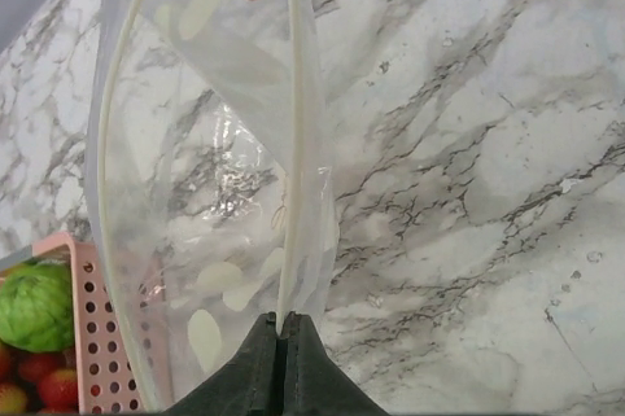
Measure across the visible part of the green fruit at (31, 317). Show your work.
Real size ~ 6.9 cm
Edges: (28, 265), (33, 352)
Apparent size = sqrt((33 - 28)**2 + (352 - 265)**2) = 87 px
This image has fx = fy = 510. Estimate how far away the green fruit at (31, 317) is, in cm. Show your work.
Depth = focal length * real size / apparent size = 510 * 6.9 / 87 = 40.4 cm
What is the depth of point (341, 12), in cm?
33.9
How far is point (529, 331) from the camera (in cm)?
25.6
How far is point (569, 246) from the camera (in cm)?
24.7
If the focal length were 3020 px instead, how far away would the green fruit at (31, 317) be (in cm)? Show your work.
Depth = focal length * real size / apparent size = 3020 * 6.9 / 87 = 239.5 cm
